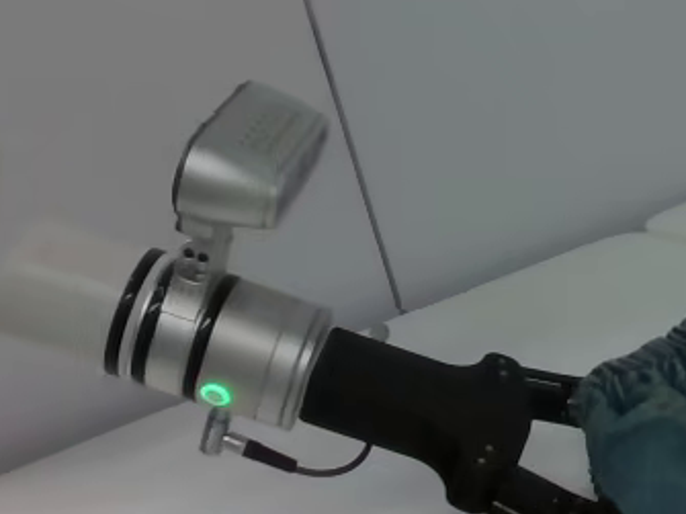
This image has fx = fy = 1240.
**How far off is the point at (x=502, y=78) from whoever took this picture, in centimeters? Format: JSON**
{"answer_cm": 92.4}

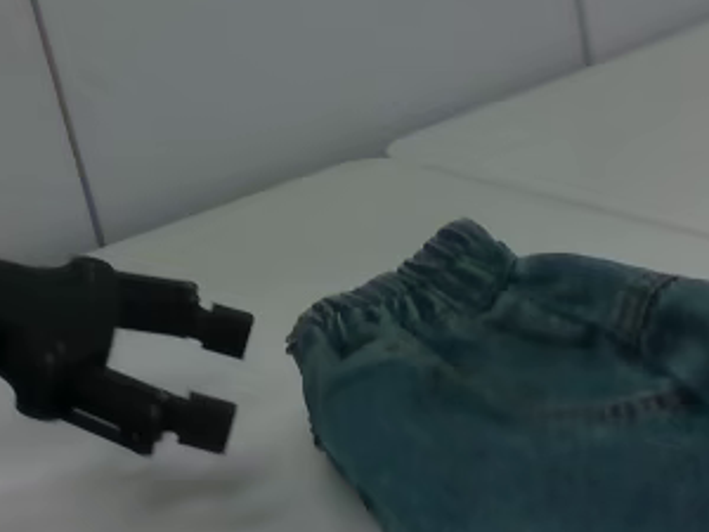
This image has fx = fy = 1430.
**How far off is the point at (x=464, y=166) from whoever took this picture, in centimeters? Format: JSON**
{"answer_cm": 92.1}

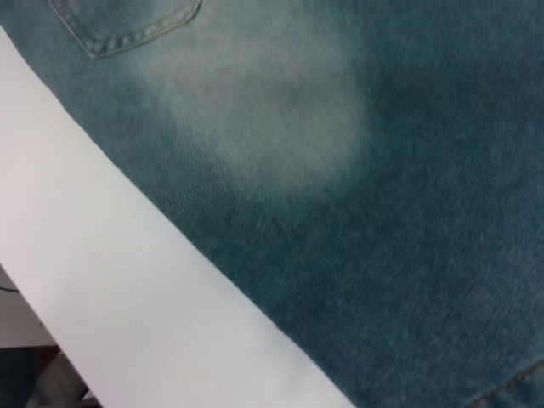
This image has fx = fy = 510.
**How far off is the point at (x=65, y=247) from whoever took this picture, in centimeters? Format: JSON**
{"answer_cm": 29.6}

